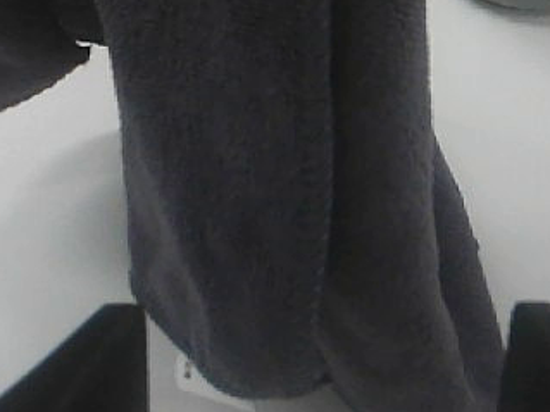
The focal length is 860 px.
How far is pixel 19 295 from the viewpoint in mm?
228

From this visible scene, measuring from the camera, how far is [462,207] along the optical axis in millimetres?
239

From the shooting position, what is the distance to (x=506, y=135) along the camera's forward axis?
257mm

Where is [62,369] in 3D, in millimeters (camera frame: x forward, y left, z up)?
(98, 23, -18)

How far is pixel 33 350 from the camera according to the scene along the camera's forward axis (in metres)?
0.220

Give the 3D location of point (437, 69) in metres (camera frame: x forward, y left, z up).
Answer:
(0.271, -0.052, 0.044)

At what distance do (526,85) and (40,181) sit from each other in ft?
0.493

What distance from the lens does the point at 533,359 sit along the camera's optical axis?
10.7cm

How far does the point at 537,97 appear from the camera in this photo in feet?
0.871

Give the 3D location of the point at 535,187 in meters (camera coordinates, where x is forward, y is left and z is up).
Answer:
(0.247, -0.076, 0.005)

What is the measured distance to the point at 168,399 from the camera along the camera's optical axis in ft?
0.700

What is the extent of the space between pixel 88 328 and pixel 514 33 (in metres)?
0.212

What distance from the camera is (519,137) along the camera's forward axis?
257 mm

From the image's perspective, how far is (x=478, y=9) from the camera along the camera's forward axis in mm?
286
